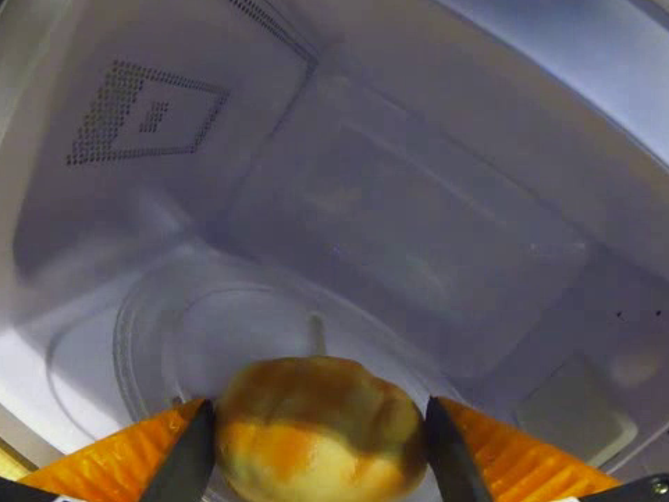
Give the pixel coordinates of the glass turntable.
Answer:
(206, 335)

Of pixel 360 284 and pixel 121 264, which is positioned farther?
pixel 360 284

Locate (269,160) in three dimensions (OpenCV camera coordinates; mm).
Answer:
(-47, -74, 318)

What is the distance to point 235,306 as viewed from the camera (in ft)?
0.841

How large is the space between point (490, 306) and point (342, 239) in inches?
4.85

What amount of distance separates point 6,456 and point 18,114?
164mm

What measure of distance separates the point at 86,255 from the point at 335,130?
0.633ft

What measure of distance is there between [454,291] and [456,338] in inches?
1.74

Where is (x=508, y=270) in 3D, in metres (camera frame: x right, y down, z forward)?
(0.124, 0.017, 0.310)

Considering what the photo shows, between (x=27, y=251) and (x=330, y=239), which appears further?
(x=330, y=239)

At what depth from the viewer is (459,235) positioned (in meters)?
0.312

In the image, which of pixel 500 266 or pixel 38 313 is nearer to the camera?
pixel 38 313

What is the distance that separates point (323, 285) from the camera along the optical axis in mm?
344

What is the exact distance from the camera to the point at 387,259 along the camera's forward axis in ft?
1.080

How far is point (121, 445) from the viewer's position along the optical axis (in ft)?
0.339

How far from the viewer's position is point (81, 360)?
0.551 feet

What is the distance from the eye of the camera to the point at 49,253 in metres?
0.151

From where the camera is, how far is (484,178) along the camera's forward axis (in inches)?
11.57
